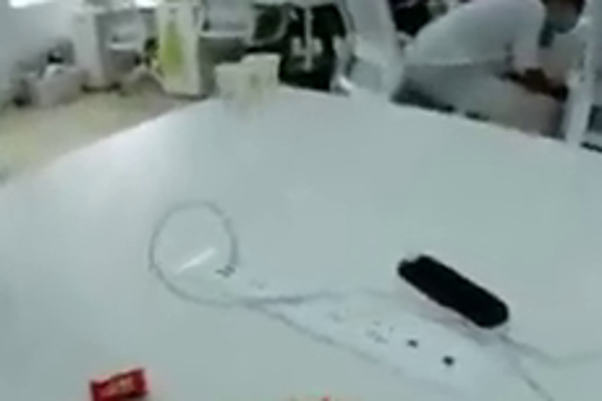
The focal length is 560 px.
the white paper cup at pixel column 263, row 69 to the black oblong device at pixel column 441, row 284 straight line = 0.704 m
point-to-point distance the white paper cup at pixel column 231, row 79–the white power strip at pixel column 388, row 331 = 0.705 m
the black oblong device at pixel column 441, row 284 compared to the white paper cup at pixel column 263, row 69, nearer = the black oblong device
